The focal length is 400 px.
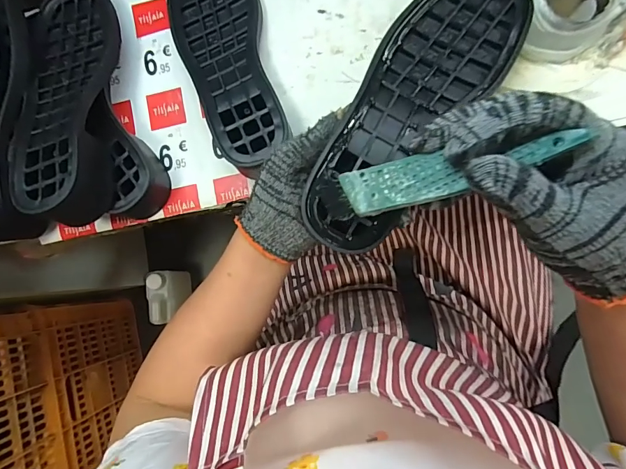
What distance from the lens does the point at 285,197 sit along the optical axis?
0.297 m

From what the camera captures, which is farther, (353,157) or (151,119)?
(151,119)

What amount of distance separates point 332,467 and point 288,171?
0.189 meters

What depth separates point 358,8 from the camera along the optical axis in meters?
0.395

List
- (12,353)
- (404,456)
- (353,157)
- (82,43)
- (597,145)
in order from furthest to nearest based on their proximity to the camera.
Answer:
(12,353), (82,43), (353,157), (404,456), (597,145)

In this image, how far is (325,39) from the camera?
397mm

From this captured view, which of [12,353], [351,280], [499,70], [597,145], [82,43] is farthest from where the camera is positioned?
[12,353]

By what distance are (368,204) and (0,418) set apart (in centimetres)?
79.1

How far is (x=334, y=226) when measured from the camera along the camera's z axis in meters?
0.275

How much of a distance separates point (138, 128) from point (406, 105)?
0.273 metres

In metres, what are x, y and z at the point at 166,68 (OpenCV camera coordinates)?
(-0.154, -0.175, 0.410)

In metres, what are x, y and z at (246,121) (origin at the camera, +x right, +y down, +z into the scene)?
(-0.061, -0.102, 0.356)

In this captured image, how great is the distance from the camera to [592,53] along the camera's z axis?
1.262ft

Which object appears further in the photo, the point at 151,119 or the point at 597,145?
the point at 151,119

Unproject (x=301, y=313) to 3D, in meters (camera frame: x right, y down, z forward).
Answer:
(-0.014, 0.086, 0.440)

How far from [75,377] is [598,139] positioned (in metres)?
1.016

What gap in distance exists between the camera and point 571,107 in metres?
0.186

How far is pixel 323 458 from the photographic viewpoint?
0.228 meters

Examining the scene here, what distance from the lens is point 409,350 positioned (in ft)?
0.911

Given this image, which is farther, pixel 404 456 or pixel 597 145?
pixel 404 456

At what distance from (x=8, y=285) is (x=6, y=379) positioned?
0.866 ft

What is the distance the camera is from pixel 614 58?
1.243ft
